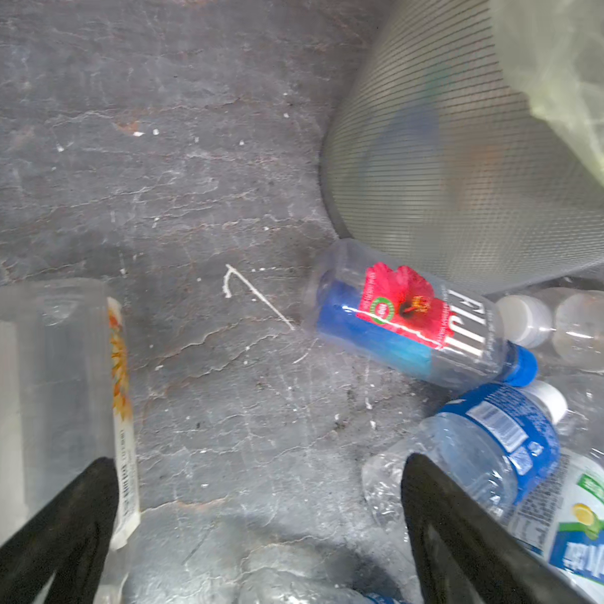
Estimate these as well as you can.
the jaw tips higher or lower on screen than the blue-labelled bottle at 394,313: lower
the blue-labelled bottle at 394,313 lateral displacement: right by 0.083 metres
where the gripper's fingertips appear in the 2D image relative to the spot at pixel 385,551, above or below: above
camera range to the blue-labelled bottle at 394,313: 0.211 metres
